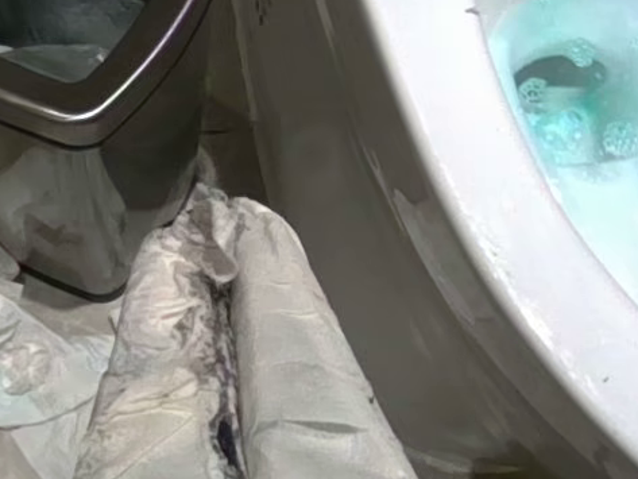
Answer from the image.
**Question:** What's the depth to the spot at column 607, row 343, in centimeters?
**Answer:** Approximately 34.9 cm.

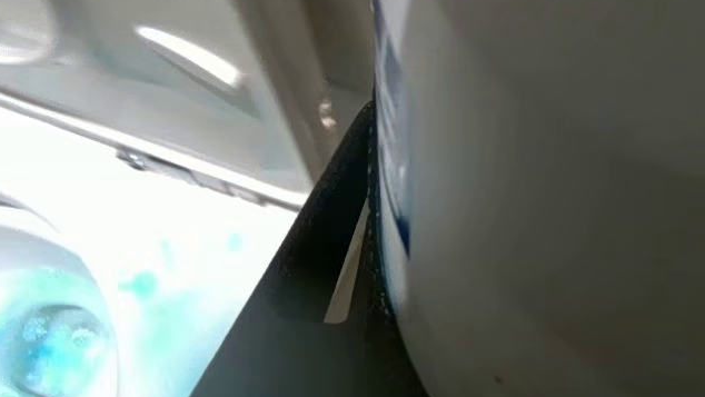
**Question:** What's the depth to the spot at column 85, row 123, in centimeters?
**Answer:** Approximately 45.8 cm.

